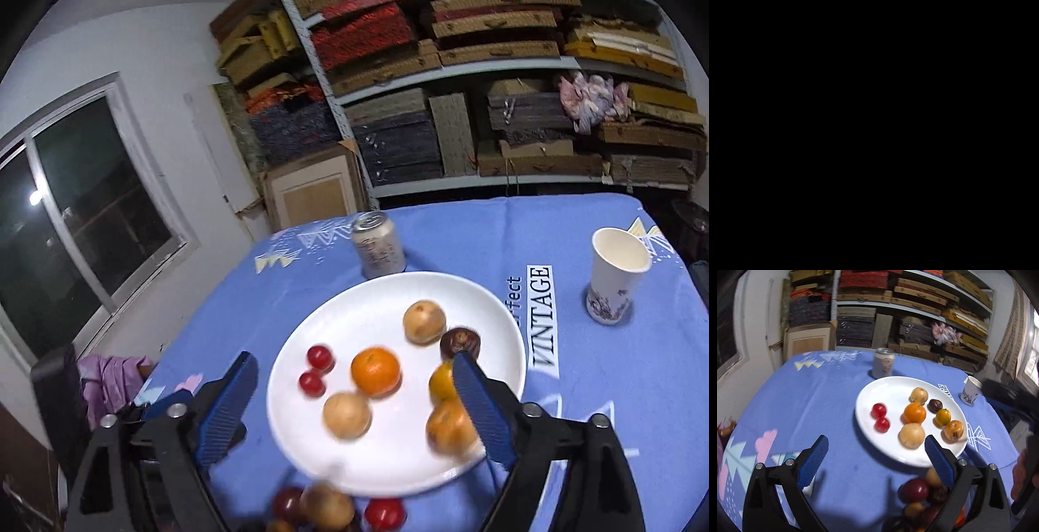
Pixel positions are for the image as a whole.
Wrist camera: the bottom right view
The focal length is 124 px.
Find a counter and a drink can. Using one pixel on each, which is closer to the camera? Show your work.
Counter: at (817, 401), depth ≈ 27.7 cm
Drink can: at (883, 363), depth ≈ 33.9 cm
Compare the depths: 27.7 < 33.9
Answer: counter
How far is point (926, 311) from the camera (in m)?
0.92
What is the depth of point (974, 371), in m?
1.20
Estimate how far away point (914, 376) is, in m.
0.42
